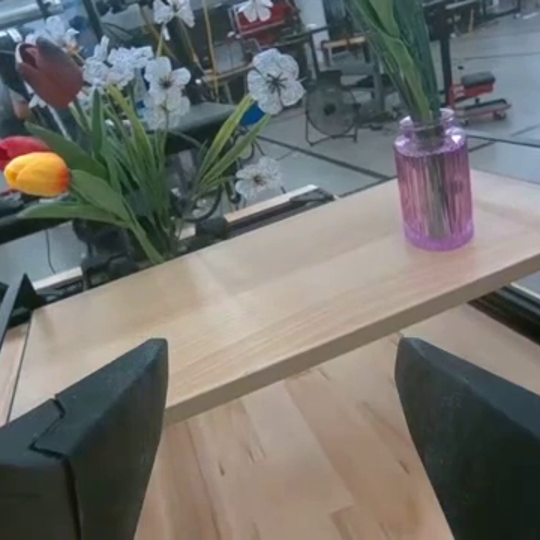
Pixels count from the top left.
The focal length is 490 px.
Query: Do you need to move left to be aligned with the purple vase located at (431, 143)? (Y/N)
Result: N
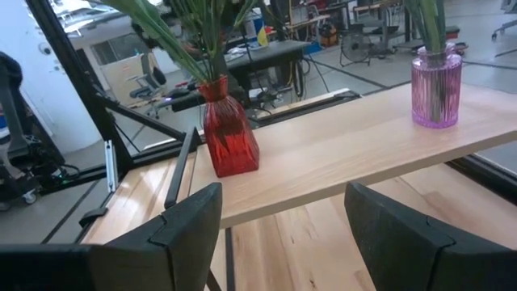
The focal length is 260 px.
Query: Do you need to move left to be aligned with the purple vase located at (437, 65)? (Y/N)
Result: N
